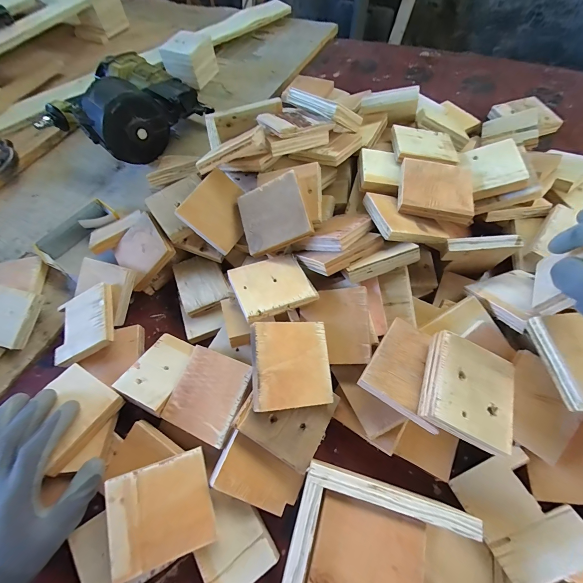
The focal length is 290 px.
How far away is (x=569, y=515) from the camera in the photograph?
258mm

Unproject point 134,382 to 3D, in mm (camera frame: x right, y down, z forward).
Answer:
(-189, 109, 351)

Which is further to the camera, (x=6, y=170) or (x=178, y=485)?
(x=6, y=170)

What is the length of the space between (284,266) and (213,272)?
11.6 centimetres

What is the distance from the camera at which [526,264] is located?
39.7cm

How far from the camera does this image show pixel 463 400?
0.892 feet

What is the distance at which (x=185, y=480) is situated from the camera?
11.51 inches

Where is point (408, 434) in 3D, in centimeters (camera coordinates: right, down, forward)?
(13.1, 16.0, 32.7)

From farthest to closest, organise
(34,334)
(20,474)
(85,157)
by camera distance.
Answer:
(85,157)
(34,334)
(20,474)

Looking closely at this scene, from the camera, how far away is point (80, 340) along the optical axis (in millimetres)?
382

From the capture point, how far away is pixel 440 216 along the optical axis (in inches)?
14.72

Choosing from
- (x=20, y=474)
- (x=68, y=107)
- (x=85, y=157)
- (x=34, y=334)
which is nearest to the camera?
(x=20, y=474)

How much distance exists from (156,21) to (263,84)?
1.882ft

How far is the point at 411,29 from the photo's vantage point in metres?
1.599

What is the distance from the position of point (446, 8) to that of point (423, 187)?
1799 mm

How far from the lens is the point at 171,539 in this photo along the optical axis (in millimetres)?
271

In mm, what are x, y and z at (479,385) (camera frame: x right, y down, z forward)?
(181, 91, 281)

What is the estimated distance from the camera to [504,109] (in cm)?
56.8

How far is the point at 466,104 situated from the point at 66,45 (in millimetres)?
1096

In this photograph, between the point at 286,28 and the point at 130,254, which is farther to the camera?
the point at 286,28

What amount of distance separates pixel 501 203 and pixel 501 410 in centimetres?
27.9

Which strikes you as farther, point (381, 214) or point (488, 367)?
point (381, 214)

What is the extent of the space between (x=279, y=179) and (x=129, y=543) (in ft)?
1.360
